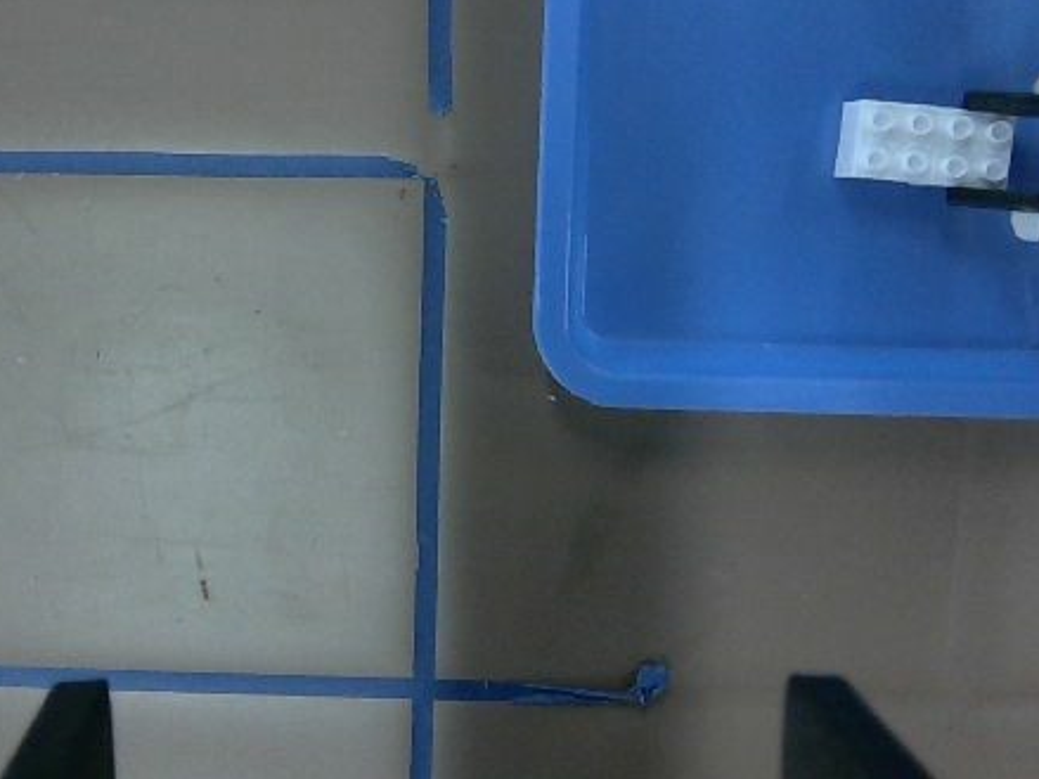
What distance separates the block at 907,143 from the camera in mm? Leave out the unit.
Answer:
453
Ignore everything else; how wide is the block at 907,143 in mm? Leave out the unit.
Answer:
32
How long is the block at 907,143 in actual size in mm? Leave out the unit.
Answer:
67
